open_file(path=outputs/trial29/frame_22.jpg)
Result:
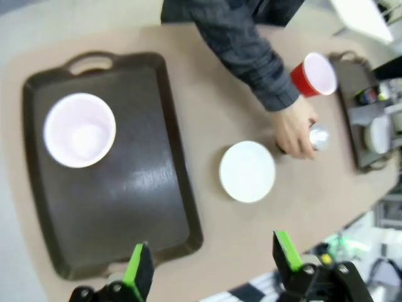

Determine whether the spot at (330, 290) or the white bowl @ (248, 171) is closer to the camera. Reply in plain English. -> Out of the spot at (330, 290) and the white bowl @ (248, 171), closest to the camera is the spot at (330, 290).
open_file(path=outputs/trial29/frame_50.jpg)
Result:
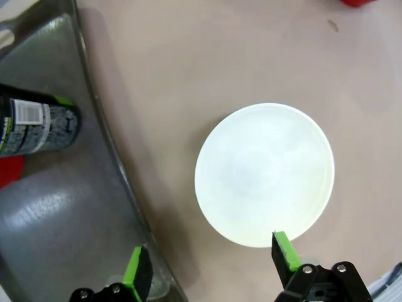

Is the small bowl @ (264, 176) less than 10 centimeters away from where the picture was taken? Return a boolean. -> False
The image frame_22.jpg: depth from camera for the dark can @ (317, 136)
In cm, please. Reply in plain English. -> The dark can @ (317, 136) is at a depth of 39.2 centimeters.
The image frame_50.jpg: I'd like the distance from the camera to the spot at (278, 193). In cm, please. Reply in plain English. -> The camera is separated from the spot at (278, 193) by 16.6 centimeters.
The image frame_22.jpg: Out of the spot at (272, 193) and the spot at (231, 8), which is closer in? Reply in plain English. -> The spot at (272, 193) and the spot at (231, 8) differ in depth, and the closer of them is the spot at (231, 8).
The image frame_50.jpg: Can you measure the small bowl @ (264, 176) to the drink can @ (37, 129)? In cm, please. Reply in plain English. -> The small bowl @ (264, 176) and the drink can @ (37, 129) sit about 17.1 centimeters from each other.
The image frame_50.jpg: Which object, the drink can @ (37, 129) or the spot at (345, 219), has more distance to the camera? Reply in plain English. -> Between the drink can @ (37, 129) and the spot at (345, 219), the object deeper in the scene is the spot at (345, 219).
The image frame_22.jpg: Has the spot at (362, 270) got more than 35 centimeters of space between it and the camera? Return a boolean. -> True
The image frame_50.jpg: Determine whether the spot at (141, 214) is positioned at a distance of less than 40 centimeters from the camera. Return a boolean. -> True
